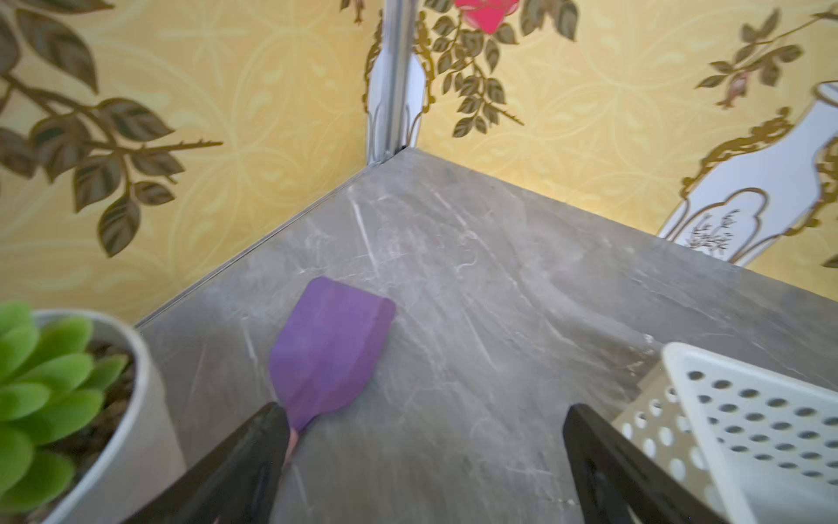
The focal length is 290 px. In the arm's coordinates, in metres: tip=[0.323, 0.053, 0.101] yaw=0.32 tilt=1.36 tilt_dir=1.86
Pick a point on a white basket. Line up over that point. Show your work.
White basket: at (737, 428)
Where the gripper would land: (390, 509)
Offset right in the picture ≈ 0.220 m
Offset up in the picture ≈ 0.038 m
Picture right, in the arm's axes = (cos(yaw), sin(yaw)) = (cos(0.32), sin(0.32)) = (0.949, 0.315)
Picture up, in the arm's axes = (-sin(yaw), cos(yaw)) = (-0.315, 0.949)
Move = offset right · picture right + offset up · picture up = 0.220 · (0.949, 0.315) + 0.038 · (-0.315, 0.949) = (0.197, 0.105) m
Target = tip + move = (0.323, 0.053) + (0.197, 0.105) = (0.520, 0.158) m
Length of the move = √(0.197² + 0.105²) = 0.223 m
Lined up before moving (within 0.02 m)? 0.223 ≥ 0.02, so no
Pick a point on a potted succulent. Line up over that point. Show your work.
Potted succulent: at (118, 452)
Where the gripper would land: (390, 509)
Offset right in the picture ≈ -0.090 m
Offset up in the picture ≈ -0.009 m (as if seen from straight overhead; perspective puts the point's pixel above the landing spot)
Picture right, in the arm's axes = (cos(yaw), sin(yaw)) = (cos(0.32), sin(0.32)) = (0.949, 0.315)
Picture up, in the arm's axes = (-sin(yaw), cos(yaw)) = (-0.315, 0.949)
Move = offset right · picture right + offset up · picture up = -0.090 · (0.949, 0.315) + (-0.009) · (-0.315, 0.949) = (-0.083, -0.037) m
Target = tip + move = (0.323, 0.053) + (-0.083, -0.037) = (0.240, 0.016) m
Length of the move = √((-0.083)² + (-0.037)²) = 0.091 m
Lined up before moving (within 0.02 m)? 0.091 ≥ 0.02, so no
